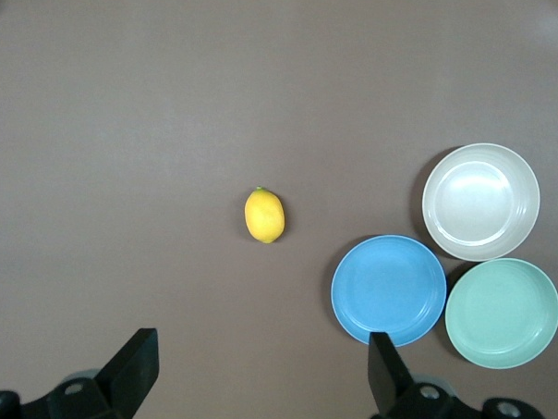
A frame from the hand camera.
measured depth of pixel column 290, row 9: 0.595 m
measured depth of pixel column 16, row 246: 0.640 m
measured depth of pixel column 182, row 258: 0.634 m
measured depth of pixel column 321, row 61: 0.601 m
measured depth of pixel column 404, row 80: 0.600 m
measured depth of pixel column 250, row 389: 0.650 m
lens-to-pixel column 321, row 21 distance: 0.596 m
